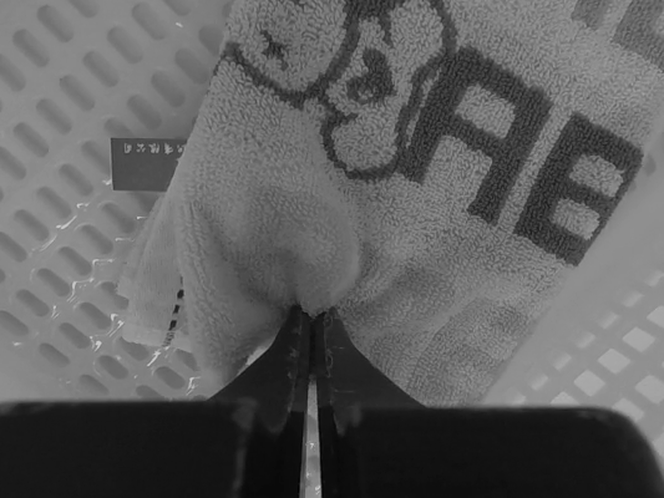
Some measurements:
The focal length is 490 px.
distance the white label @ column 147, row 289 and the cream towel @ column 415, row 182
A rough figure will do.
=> 84 millimeters.
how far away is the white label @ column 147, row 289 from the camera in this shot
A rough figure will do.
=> 139 millimeters.
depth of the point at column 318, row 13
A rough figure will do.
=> 127 millimeters.
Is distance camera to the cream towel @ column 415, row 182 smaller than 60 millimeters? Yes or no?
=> No.
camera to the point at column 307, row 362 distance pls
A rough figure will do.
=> 101 millimeters.
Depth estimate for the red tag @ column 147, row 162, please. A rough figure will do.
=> 137 millimeters.
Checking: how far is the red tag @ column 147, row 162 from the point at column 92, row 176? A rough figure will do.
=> 17 millimeters.
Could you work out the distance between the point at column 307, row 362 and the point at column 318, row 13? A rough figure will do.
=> 89 millimeters.
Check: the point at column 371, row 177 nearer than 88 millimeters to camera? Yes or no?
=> No.
